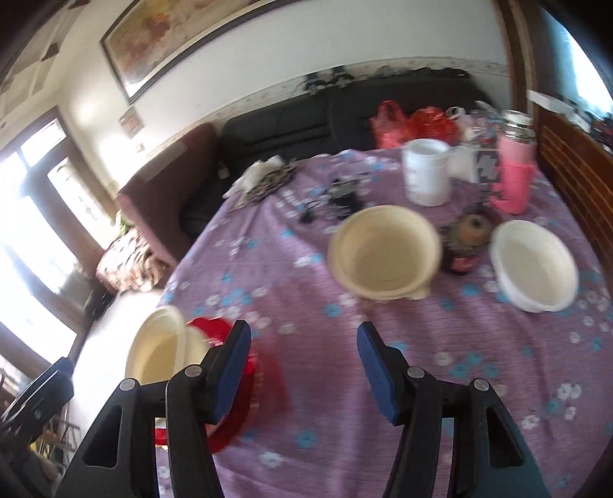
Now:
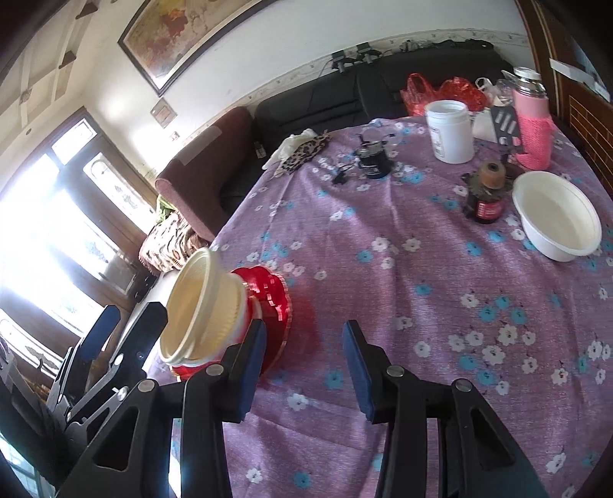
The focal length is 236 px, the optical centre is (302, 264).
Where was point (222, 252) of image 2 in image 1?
[181, 292]
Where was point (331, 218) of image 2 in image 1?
[297, 264]
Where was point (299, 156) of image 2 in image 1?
[264, 187]
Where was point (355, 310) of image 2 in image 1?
[323, 370]
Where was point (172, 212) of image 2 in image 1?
[132, 228]
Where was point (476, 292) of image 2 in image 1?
[449, 349]
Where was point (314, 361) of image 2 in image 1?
[284, 420]
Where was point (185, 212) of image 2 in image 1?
[144, 230]
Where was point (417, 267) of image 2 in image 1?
[388, 324]
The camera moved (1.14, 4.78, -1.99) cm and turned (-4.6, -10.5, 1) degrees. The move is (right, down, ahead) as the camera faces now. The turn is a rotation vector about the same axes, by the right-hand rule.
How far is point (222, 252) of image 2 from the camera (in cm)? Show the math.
In image 1: (181, 292)
Lens distortion: too large to triangulate
Estimated depth ≈ 50.0 cm
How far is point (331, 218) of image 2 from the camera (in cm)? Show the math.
In image 1: (297, 264)
Lens distortion: small
Without the rotation = (297, 264) rotated by (4.6, 10.5, -1) degrees = (340, 245)
Parallax in y = 245 - 218 = 27 px
Pixels from centre = 245 - 264 = -19 px
Depth = (focal length × move down - pixels from centre × move ahead) / parallax = (236 × 4.78 - (-19) × (-1.99)) / 27 = (1128.08 - 37.81) / 27 = 1090.27 / 27 = 40.4 cm
